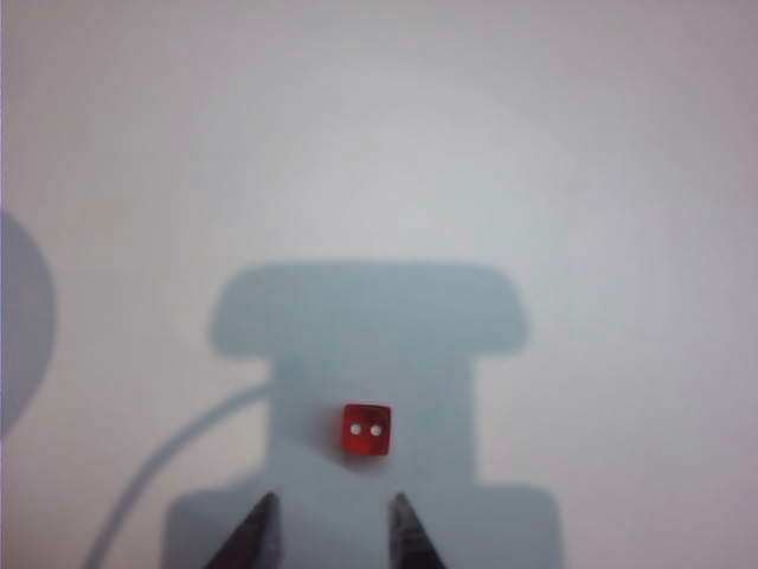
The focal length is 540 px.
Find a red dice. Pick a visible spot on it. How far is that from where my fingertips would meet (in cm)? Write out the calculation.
Where the fingertips would meet: pixel (335, 492), depth ≈ 9.6 cm
Red dice: pixel (367, 423), depth ≈ 13.5 cm
Forward = object depth − fingertip depth = 13.5 − 9.6 = 3.9 cm
Right of the fingertips ≈ 0.4 cm
Down from the fingertips ≈ -0.2 cm
Distance = √(forward² + right² + down²) = √(3.9² + 0.4² + (-0.2)²) = 3.9 cm
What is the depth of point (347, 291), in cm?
15.2
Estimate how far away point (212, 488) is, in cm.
13.9
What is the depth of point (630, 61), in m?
0.172
